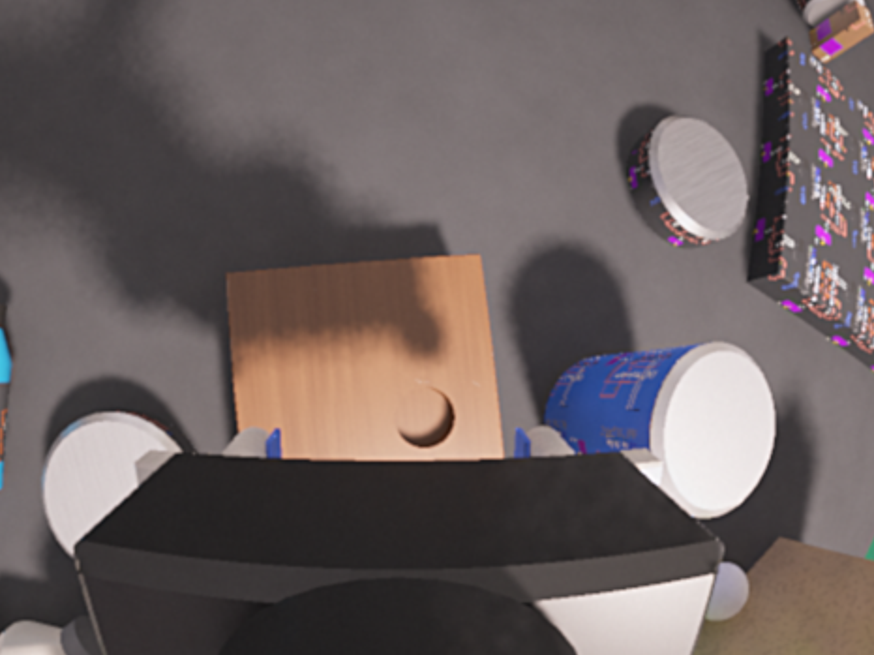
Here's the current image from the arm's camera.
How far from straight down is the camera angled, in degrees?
around 15 deg
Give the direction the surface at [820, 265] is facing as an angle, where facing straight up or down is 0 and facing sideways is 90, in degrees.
around 0 deg
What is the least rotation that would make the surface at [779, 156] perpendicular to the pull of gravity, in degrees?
around 89 deg
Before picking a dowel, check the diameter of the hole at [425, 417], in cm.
around 2.8 cm
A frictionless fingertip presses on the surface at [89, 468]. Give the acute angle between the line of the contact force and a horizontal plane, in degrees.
around 90 deg
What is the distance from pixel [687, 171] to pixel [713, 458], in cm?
around 18.7 cm
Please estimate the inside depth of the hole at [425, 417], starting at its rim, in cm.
around 1.0 cm
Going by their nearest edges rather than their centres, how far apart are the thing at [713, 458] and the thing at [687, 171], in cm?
around 8.7 cm
